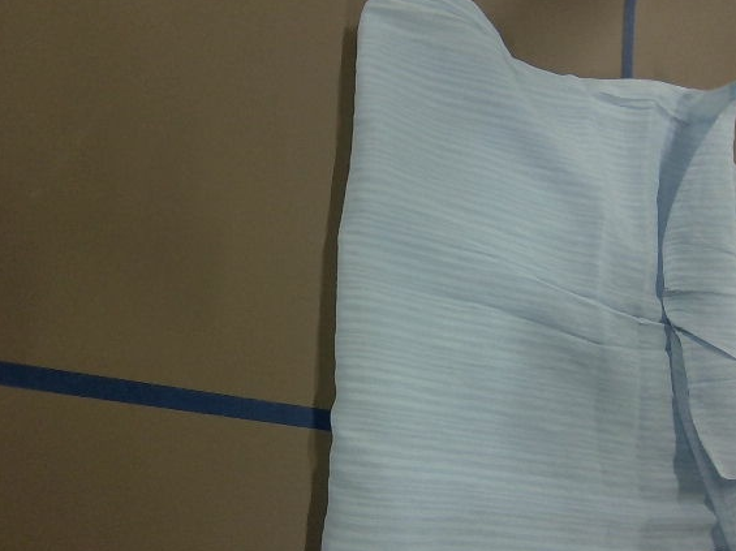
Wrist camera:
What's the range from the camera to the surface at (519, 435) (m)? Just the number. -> 0.327
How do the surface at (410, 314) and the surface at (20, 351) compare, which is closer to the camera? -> surface at (20, 351)
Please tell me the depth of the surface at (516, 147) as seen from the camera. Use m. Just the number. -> 0.371
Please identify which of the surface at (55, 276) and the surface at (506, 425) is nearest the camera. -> surface at (55, 276)
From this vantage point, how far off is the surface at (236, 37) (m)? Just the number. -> 0.326
